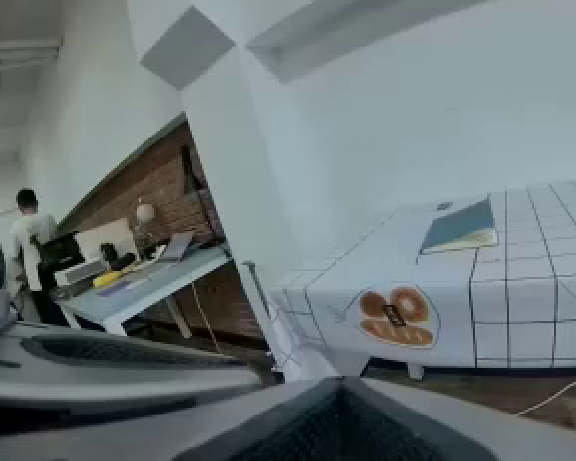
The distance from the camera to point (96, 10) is 1.677 m.
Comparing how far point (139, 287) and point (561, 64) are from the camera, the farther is point (139, 287).
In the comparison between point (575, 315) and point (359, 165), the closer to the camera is point (575, 315).
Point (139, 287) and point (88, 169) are 1.755 m apart.
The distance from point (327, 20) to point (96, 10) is 1.848 m.
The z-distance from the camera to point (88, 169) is 2.353 m.
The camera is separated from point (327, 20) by 0.930 m.
